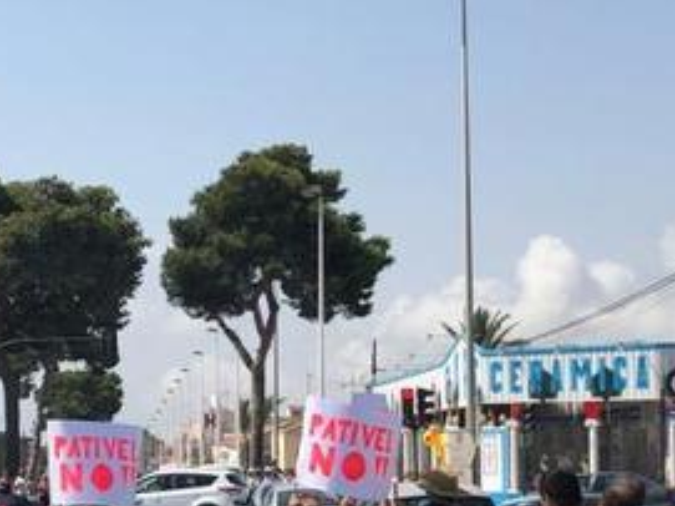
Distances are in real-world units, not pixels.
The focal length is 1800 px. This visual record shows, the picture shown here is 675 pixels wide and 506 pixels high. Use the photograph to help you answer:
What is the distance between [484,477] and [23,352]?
2191cm

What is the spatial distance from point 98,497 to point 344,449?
7.56ft

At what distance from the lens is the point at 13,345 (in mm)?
67187

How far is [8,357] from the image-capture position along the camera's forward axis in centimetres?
7360

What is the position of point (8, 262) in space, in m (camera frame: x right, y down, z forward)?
(-13.31, 0.37, 72.01)

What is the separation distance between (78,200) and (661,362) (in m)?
28.5

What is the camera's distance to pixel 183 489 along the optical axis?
44.0 m

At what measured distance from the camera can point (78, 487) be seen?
1504 cm

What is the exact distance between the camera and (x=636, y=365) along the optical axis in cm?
5665

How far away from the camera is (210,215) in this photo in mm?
71121

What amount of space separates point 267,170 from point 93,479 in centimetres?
5560

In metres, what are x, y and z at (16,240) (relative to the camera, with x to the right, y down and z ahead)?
(-13.01, -0.54, 72.10)

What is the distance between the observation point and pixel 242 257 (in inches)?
2771

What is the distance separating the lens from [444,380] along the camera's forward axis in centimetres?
6688

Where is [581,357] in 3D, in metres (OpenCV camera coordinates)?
(7.70, 3.36, 58.17)

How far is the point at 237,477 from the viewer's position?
4599 centimetres
